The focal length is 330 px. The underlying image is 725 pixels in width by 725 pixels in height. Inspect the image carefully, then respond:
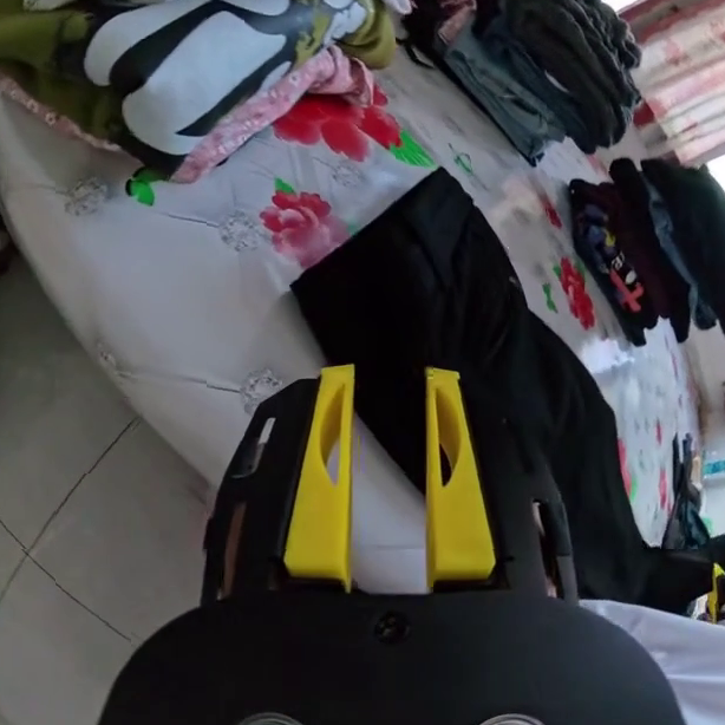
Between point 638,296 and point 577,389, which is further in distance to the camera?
point 638,296

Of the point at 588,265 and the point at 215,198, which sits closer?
the point at 215,198

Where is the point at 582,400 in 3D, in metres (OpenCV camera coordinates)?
(0.345, 0.060, 0.449)

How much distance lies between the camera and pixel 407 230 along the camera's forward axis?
279 mm

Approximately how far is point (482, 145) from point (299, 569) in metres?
0.755

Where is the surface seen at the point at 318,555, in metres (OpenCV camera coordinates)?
(-0.010, 0.041, 0.064)

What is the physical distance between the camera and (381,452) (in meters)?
0.290

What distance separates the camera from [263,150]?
1.019 ft

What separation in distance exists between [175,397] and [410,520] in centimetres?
23.2

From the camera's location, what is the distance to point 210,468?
24.9cm

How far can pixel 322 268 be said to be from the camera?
0.284m

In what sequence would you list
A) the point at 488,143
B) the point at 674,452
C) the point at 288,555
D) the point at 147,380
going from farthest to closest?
the point at 674,452
the point at 488,143
the point at 147,380
the point at 288,555

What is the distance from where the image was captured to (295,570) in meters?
0.062

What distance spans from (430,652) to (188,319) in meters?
0.261

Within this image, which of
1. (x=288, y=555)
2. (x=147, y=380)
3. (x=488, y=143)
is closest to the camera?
(x=288, y=555)

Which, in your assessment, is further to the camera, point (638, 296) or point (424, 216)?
point (638, 296)

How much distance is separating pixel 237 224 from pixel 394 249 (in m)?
0.143

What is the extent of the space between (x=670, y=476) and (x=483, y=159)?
142.5cm

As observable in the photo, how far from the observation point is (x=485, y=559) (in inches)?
2.33

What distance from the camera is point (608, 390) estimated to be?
0.653 m

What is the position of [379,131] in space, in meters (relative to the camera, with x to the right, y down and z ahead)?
(0.017, -0.330, 0.411)

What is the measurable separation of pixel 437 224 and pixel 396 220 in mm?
50

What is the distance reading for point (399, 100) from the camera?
46.0 centimetres
